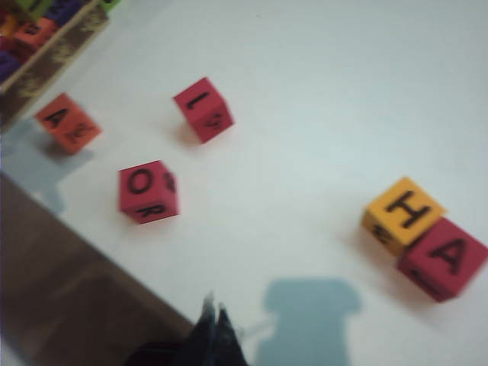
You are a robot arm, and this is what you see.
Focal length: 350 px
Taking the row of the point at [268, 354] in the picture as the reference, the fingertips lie above it.
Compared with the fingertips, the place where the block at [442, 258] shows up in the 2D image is higher.
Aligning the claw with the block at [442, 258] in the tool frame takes 17.1 cm right and 13.0 cm down.
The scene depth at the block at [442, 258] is 29.7 cm.
